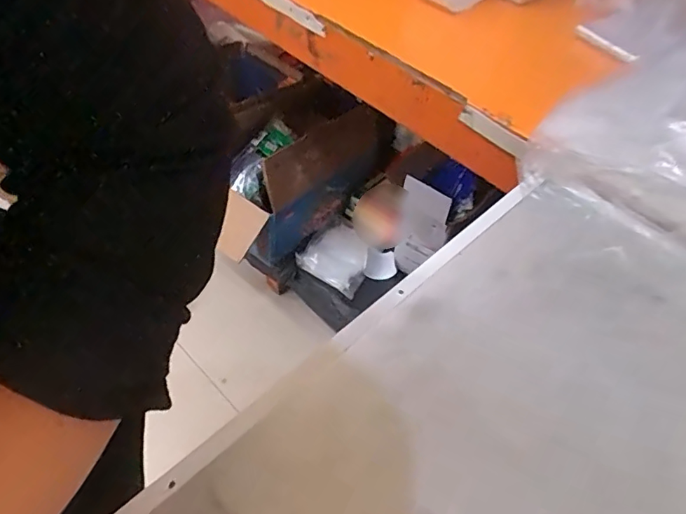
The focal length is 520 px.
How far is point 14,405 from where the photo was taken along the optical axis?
20.9cm

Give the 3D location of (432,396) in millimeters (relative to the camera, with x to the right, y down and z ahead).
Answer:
(60, 94, 349)

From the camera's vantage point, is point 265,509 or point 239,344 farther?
point 239,344

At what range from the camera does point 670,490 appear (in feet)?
1.051

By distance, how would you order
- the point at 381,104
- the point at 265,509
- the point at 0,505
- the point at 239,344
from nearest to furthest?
the point at 0,505 < the point at 265,509 < the point at 381,104 < the point at 239,344

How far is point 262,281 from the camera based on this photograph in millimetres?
1346

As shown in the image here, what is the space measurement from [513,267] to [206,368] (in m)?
0.946

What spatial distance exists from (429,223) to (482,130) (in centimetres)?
54.1

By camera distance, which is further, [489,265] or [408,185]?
[408,185]

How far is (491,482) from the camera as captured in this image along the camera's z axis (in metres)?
0.313

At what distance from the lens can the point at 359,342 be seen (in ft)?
1.239

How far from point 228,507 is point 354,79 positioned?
541 millimetres

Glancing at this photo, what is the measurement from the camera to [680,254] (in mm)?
431

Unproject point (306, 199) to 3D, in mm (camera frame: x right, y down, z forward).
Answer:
(-86, -135, 1230)

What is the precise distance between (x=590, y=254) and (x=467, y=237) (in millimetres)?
97

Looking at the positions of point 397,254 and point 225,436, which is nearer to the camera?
point 225,436

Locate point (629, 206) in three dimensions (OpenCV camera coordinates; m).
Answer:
(0.254, -0.045, 0.464)

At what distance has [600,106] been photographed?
56.0 centimetres

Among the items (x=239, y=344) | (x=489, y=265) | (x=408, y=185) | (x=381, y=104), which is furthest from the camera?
(x=239, y=344)

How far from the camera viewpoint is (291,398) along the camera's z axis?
1.117 ft

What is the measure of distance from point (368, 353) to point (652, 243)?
25.9 cm

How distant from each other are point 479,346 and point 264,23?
0.584m

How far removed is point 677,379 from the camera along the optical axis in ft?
1.193
